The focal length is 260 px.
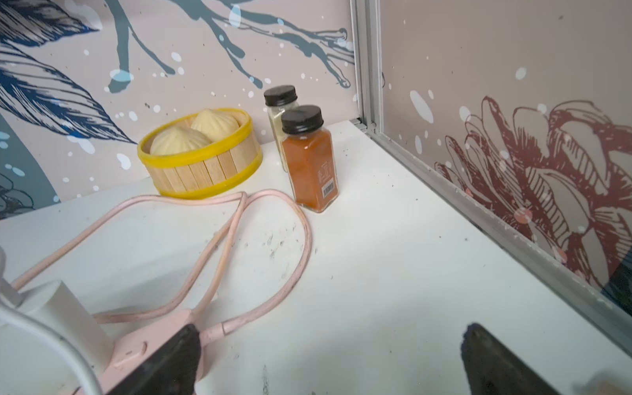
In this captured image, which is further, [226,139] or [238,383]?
[226,139]

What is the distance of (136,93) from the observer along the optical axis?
448 millimetres

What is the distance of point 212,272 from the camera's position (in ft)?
0.89

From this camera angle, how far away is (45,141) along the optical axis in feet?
1.45

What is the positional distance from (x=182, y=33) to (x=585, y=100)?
520 millimetres

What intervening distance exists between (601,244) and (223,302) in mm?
338

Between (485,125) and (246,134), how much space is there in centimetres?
31.1

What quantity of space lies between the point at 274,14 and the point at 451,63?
309 mm

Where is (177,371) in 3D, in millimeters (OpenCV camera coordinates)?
(-43, 50, 87)

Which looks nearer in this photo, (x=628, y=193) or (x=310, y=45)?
(x=628, y=193)

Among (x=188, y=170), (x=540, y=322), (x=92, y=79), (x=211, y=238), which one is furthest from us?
(x=92, y=79)

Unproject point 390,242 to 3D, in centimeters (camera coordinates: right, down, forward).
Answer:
(7.5, 4.1, 26.1)

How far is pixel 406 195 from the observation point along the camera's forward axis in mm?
309

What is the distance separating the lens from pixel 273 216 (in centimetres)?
32.1

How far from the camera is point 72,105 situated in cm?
43.1

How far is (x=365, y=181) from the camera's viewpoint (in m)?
0.34

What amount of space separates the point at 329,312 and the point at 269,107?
0.24m

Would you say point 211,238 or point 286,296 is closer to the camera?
point 286,296

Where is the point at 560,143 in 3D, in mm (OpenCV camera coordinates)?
(225, -46, 229)

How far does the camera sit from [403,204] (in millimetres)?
298

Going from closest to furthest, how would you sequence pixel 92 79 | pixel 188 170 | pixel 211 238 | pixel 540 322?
pixel 540 322
pixel 211 238
pixel 188 170
pixel 92 79

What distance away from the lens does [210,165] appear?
0.35m

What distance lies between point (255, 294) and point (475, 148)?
0.30m
